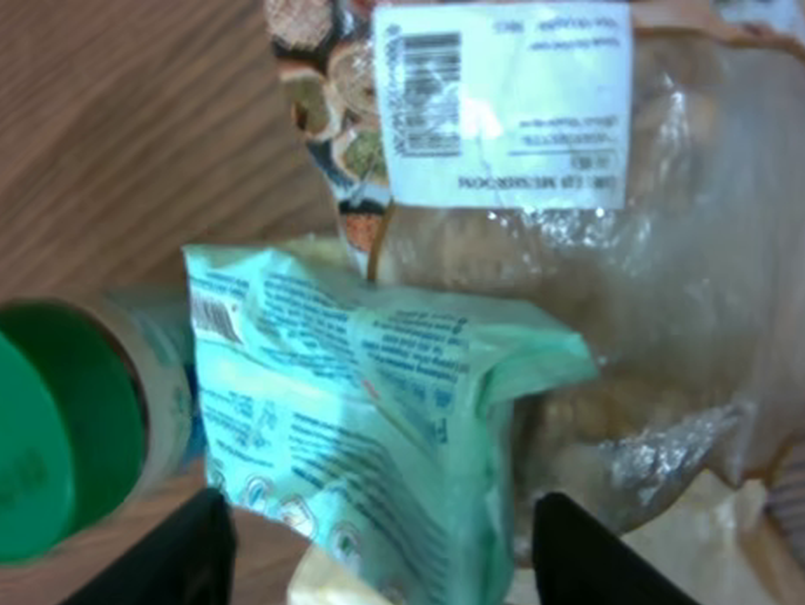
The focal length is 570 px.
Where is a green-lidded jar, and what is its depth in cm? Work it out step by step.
Pixel: (40, 417)
Opposite edges: (30, 300), (54, 545)
Size in the image = sqrt((54 - 30)^2 + (545 - 300)^2) = 246 px
True size: about 6.1 cm
Depth = focal length * true size / size in the image = 570 * 6.1 / 246 = 14.1 cm
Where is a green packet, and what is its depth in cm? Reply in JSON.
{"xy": [361, 377], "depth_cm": 11.7}
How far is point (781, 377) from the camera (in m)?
0.115
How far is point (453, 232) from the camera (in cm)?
11.8
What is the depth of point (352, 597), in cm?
15.5
